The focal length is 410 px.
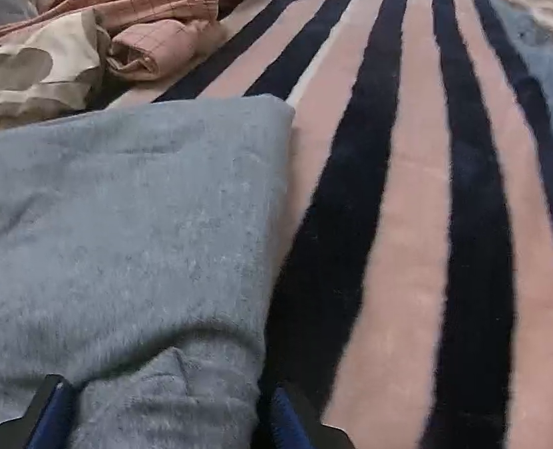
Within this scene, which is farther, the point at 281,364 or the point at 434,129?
the point at 434,129

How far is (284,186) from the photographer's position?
17.4cm

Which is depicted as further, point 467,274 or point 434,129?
point 434,129

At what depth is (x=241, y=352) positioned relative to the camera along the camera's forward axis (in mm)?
110

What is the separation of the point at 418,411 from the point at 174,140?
0.493 feet

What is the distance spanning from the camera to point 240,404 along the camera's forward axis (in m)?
0.099

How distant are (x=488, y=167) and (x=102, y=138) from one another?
20.5 centimetres

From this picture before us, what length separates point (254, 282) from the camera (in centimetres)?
12.7

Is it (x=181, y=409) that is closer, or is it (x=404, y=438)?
(x=181, y=409)

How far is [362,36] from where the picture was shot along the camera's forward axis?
36.8 cm

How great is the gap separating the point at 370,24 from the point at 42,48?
32.5 cm

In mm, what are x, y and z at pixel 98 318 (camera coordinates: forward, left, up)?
(111, 52, -28)

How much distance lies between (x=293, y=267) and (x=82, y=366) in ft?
0.295

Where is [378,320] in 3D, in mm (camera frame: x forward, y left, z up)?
(144, -38, -33)

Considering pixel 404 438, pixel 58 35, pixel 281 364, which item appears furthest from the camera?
pixel 58 35

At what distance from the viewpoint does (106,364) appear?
0.102m

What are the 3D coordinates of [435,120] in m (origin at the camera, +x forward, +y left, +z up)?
(0.244, -0.104, 0.067)

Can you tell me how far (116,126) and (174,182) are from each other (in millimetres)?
58

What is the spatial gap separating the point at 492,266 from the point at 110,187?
16.7cm

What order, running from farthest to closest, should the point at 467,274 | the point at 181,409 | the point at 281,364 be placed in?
1. the point at 467,274
2. the point at 281,364
3. the point at 181,409

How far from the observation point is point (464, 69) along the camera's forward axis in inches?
12.15

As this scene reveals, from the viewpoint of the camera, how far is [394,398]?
0.402 feet

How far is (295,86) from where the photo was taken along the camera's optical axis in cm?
28.5
